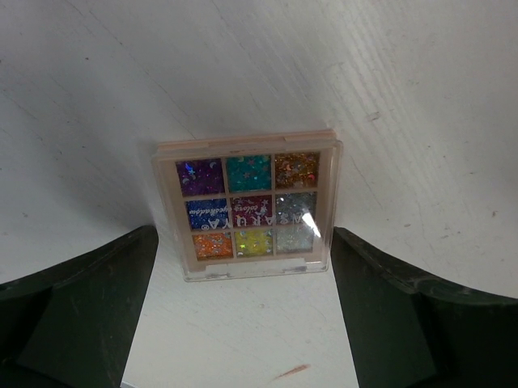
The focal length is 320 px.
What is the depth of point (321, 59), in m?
0.11
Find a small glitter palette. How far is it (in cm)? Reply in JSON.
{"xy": [248, 201], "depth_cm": 13.7}
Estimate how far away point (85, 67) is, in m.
0.11
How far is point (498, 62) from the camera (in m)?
0.11
